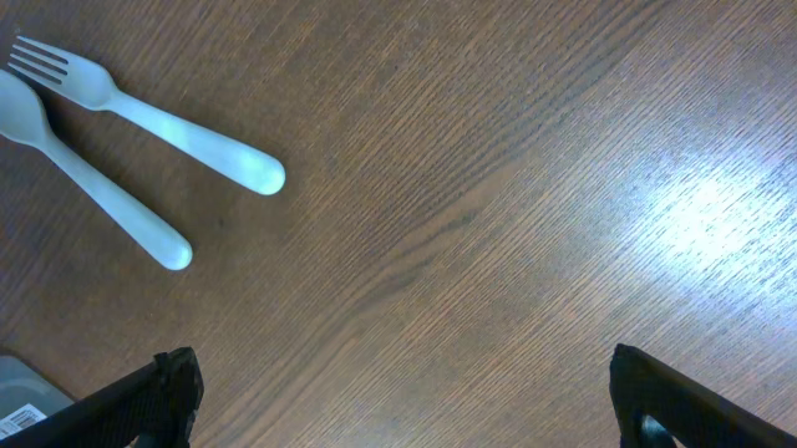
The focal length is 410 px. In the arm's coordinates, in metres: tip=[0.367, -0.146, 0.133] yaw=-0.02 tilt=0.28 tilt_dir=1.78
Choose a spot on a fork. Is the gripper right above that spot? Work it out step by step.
Fork: pixel (84, 85)
Spot straight below the gripper: (412, 245)
Offset right in the image: about -0.184 m
Offset up in the image: about 0.090 m
Image right, in the arm's axes = (cos(yaw), sin(yaw)) = (cos(-0.02), sin(-0.02)) = (1.000, -0.020)
Image up, in the arm's axes = (-sin(yaw), cos(yaw)) = (0.020, 1.000)
Move = offset right * image right + offset up * image up = -0.184 * (1.000, -0.020) + 0.090 * (0.020, 1.000) = (-0.182, 0.094) m
Goal = tip + move = (0.367, -0.146) + (-0.182, 0.094) = (0.185, -0.052) m
Length of the move = sqrt((-0.182)^2 + 0.094^2) = 0.205 m
Lined up (within 0.02 m)? 0.205 >= 0.02, so no
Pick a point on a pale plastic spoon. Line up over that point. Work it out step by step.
Pale plastic spoon: pixel (23, 118)
Spot straight below the gripper: (412, 245)
Offset right in the image: about -0.222 m
Offset up in the image: about 0.072 m
Image right, in the arm's axes = (cos(yaw), sin(yaw)) = (cos(-0.02), sin(-0.02)) = (1.000, -0.020)
Image up, in the arm's axes = (-sin(yaw), cos(yaw)) = (0.020, 1.000)
Move = offset right * image right + offset up * image up = -0.222 * (1.000, -0.020) + 0.072 * (0.020, 1.000) = (-0.221, 0.076) m
Goal = tip + move = (0.367, -0.146) + (-0.221, 0.076) = (0.146, -0.070) m
Length of the move = sqrt((-0.221)^2 + 0.076^2) = 0.234 m
Lined up before the move (within 0.02 m)? 0.234 >= 0.02, so no
